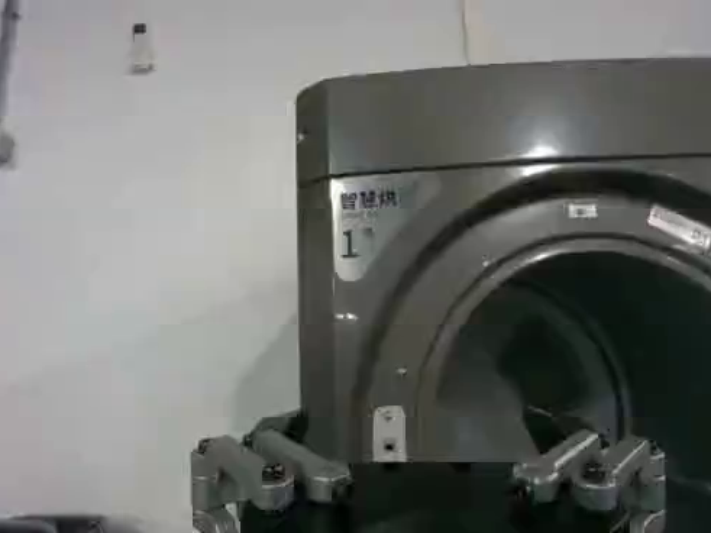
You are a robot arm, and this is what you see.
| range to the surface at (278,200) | 350mm |
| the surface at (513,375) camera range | 225mm |
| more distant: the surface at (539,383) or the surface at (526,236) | the surface at (539,383) |
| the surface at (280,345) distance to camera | 327mm |
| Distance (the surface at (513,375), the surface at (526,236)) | 74mm |
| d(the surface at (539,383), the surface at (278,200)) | 218mm |
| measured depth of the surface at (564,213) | 191mm |
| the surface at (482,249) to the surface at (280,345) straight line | 182mm |
